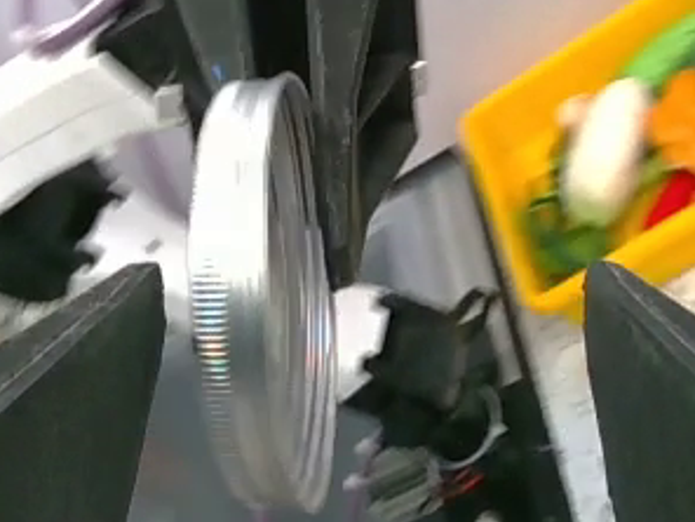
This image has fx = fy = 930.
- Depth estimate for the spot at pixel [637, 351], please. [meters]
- Its depth is about 0.119 meters.
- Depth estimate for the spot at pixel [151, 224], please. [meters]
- Its depth is about 0.572 meters.
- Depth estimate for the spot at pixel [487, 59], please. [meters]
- Its depth is about 0.840 meters.
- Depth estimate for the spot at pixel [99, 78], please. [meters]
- Its depth is about 0.422 meters.
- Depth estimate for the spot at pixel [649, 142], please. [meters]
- Its depth is about 0.696 meters.
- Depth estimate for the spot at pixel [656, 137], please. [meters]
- Its depth is about 0.686 meters.
